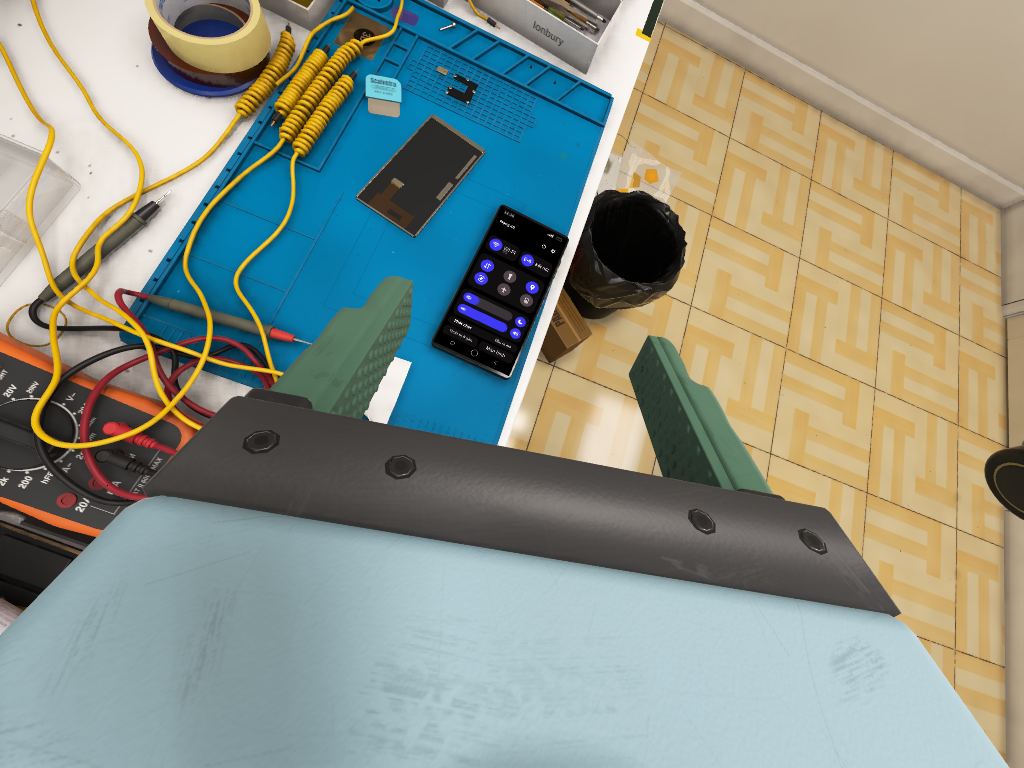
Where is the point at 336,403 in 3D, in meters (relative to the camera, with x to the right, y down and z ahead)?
(-0.039, 0.004, 0.086)

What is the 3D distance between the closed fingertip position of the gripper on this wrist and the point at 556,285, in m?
0.25

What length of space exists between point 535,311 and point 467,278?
0.230 ft

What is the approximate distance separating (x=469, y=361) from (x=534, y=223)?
158 mm

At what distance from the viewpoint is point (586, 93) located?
444 mm

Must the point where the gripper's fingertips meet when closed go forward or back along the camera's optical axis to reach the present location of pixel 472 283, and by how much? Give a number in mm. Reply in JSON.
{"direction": "forward", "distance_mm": 205}

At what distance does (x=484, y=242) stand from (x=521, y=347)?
109 mm

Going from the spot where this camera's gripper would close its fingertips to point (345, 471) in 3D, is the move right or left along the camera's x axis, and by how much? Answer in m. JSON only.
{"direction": "left", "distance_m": 0.031}

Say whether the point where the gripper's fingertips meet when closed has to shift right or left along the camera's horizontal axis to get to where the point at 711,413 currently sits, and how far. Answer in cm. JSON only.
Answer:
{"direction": "right", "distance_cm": 5.3}

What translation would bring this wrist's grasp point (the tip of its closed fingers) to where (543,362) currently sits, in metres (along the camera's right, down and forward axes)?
(0.090, -0.045, 1.025)

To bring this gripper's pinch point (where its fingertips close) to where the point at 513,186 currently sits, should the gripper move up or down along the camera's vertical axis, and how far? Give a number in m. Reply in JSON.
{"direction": "up", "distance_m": 0.183}

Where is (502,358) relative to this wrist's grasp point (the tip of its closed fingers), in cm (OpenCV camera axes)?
(-1.5, -0.2, 19.5)

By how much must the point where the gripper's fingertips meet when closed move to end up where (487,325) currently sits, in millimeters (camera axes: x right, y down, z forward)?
(-29, -32, 199)

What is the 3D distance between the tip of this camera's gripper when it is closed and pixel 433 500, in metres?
0.10

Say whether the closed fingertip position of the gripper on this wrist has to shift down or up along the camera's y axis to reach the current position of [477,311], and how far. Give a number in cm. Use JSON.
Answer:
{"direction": "up", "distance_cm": 4.5}

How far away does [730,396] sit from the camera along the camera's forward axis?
1.29 metres

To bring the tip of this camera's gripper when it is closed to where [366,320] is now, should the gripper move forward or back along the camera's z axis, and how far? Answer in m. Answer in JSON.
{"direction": "back", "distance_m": 0.040}

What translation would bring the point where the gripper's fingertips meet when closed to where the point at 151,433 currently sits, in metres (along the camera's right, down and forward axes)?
(-0.249, 0.054, 0.108)

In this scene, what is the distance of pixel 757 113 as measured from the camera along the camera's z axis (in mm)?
1609

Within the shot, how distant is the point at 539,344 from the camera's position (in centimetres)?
37.0
